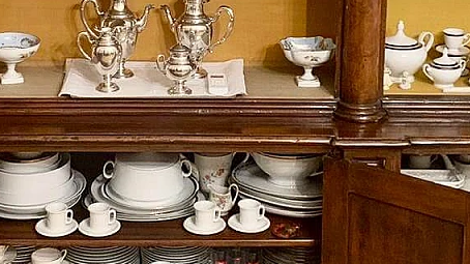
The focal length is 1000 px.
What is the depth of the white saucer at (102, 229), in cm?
306.1
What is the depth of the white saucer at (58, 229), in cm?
305.1
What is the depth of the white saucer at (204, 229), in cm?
307.4
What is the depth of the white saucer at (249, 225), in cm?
307.6
